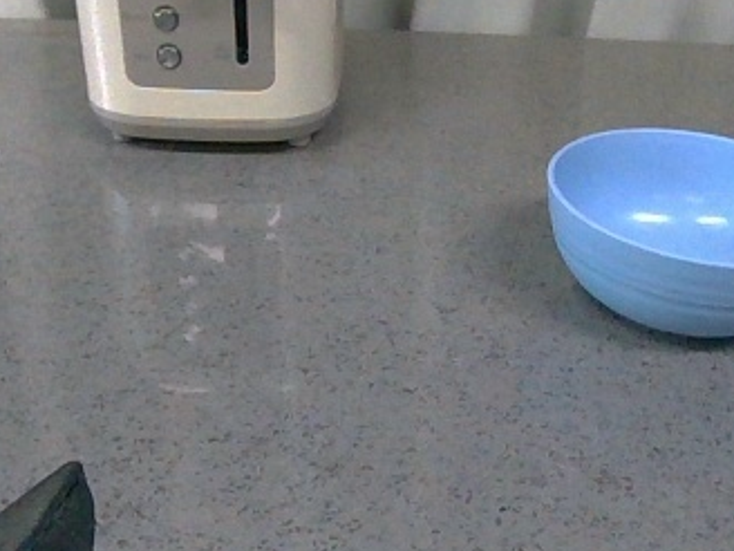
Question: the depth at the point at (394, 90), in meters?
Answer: 0.656 meters

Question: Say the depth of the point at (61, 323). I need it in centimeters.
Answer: 38.4 centimeters

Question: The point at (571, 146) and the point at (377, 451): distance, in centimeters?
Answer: 18.2 centimeters

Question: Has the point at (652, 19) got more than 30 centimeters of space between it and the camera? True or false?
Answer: True

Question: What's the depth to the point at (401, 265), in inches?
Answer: 17.1 inches

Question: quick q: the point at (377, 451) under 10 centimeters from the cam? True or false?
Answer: False

